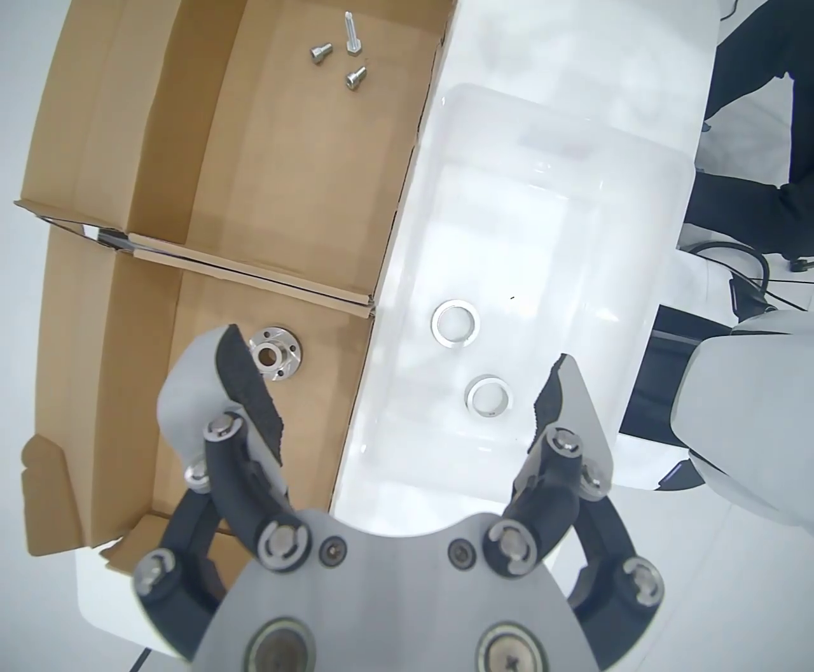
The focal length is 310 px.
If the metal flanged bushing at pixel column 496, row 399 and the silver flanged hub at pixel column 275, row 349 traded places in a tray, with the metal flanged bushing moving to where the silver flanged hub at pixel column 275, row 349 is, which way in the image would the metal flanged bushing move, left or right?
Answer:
left
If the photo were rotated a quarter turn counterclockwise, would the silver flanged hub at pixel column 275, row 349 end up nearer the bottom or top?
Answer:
bottom
